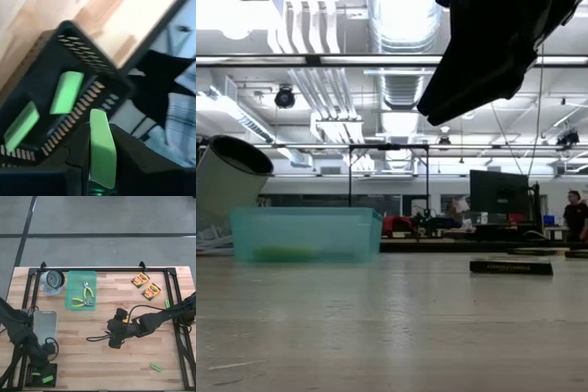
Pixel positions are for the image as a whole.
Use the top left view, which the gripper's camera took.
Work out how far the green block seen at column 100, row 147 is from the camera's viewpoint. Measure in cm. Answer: Around 8.1 centimetres.
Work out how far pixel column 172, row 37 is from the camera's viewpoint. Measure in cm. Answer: Around 153.4 centimetres.
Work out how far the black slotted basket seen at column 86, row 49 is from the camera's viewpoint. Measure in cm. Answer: Around 14.9 centimetres.
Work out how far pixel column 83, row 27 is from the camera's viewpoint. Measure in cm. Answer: Around 18.3 centimetres.
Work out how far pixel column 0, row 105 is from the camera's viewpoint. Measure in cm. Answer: Around 13.1 centimetres.
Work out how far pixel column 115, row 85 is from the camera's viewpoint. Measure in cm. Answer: Around 20.0 centimetres.
